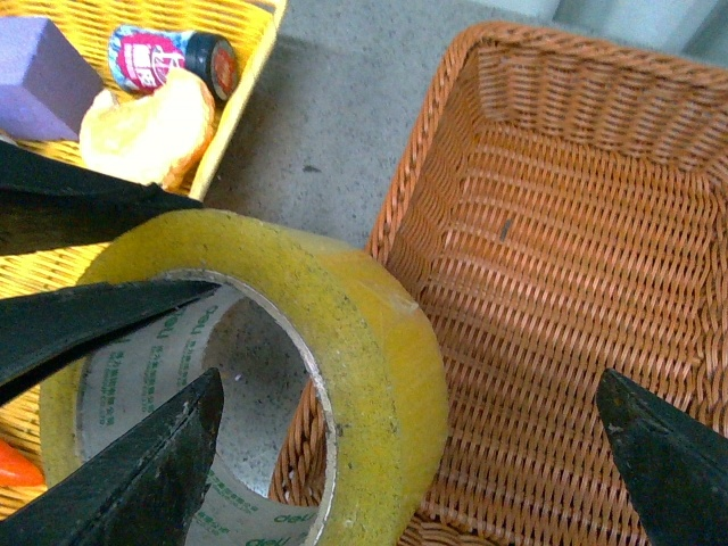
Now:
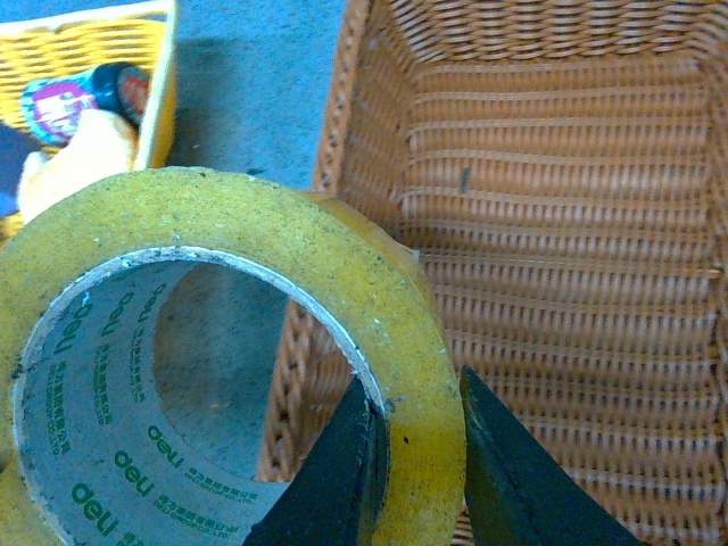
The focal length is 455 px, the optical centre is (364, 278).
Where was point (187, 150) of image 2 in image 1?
[250, 131]
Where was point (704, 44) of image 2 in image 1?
[719, 173]
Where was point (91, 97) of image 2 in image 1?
[181, 57]
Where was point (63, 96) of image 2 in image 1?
[154, 48]
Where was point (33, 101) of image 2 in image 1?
[121, 43]
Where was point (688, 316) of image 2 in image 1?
[670, 393]
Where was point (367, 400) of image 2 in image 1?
on the gripper
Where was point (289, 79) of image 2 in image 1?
[361, 96]
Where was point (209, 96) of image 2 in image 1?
[282, 88]
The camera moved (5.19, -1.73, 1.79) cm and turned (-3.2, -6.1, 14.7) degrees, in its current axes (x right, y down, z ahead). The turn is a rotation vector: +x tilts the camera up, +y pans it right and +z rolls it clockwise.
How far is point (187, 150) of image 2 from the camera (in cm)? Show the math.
Match in image 1: (250, 131)
Lens distortion: small
With the camera's turn undone = (250, 131) rotated by (3.2, 6.1, -14.7) degrees = (262, 134)
Parallax in x = 262 - 187 = 75 px
Pixels from centre = 262 - 364 = -102 px
Depth = (focal length · move right - pixels from centre · move ahead) / parallax = (455 · 5.19 - (-102) · 1.79) / 75 = (2361.45 - (-182.58)) / 75 = 2544.03 / 75 = 33.9 cm
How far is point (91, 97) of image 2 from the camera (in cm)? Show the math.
Match in image 1: (181, 57)
Lens distortion: small
With the camera's turn undone = (181, 57) rotated by (3.2, 6.1, -14.7) degrees = (179, 83)
Parallax in x = 179 - 91 = 88 px
Pixels from centre = 179 - 364 = -185 px
Depth = (focal length · move right - pixels from centre · move ahead) / parallax = (455 · 5.19 - (-185) · 1.79) / 88 = (2361.45 - (-331.15)) / 88 = 2692.6 / 88 = 30.6 cm
